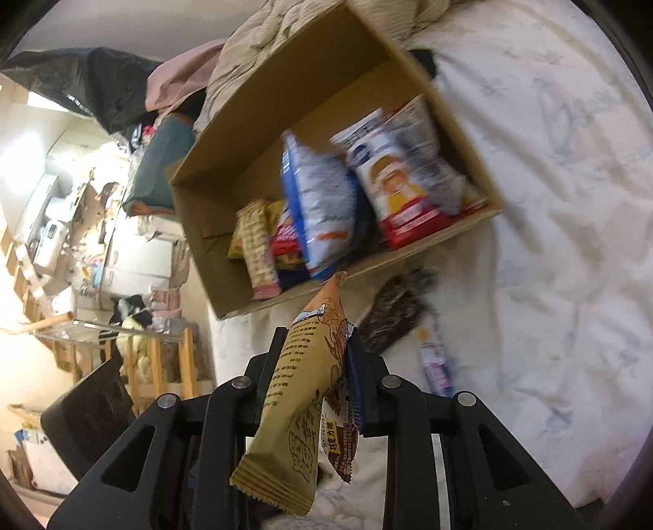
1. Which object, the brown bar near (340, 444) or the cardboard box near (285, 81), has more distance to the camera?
The more distant is the cardboard box.
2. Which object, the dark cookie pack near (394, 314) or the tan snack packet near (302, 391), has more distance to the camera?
The more distant is the dark cookie pack.
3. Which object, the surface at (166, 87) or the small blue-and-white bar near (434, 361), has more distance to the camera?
The more distant is the surface at (166, 87).
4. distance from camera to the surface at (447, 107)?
Roughly 99 millimetres.
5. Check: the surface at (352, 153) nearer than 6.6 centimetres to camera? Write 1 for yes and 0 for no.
0
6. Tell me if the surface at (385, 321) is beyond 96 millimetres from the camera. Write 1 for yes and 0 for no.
1
